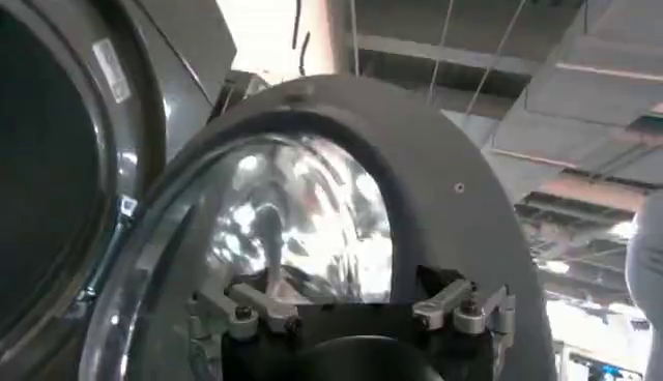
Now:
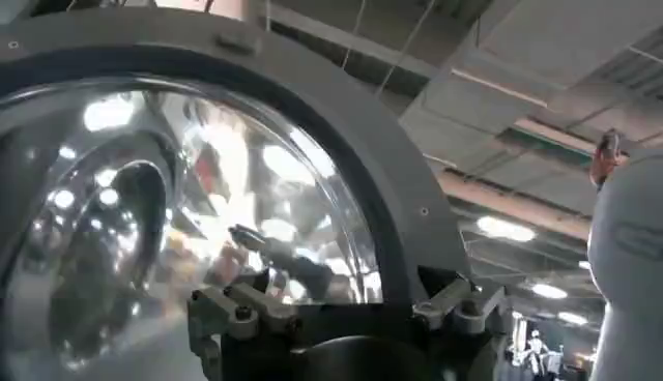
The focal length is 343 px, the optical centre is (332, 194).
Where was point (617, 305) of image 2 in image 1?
[654, 325]
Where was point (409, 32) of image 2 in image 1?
[502, 32]
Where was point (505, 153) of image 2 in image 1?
[643, 146]
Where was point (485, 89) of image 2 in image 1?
[601, 78]
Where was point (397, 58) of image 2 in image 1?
[491, 61]
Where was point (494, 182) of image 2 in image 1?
[631, 180]
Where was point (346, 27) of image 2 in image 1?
[433, 41]
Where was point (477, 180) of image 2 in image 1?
[607, 179]
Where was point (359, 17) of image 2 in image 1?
[446, 28]
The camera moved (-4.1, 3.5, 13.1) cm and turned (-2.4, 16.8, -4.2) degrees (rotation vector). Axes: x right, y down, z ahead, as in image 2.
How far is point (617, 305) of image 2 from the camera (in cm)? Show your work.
In image 1: (654, 325)
Lens distortion: small
With the camera's turn undone = (654, 325) rotated by (2.4, -16.8, 4.2) degrees = (492, 302)
Disparity in x = 492 - 617 = -125 px
Pixels from centre = 492 - 332 = 160 px
Depth = (focal length · move right - pixels from centre · move ahead) / disparity = (343 · (-4.1) - 160 · 13.1) / (-125) = (-1406.3 - 2096) / (-125) = -3502.3 / (-125) = 28.0 cm
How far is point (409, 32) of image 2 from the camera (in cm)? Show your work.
In image 1: (502, 32)
Lens distortion: small
With the camera's turn undone = (502, 32) rotated by (2.4, -16.8, 4.2) degrees = (402, 39)
Disparity in x = 402 - 409 = -7 px, too small to triangulate
Estimated depth ≈ 446.8 cm
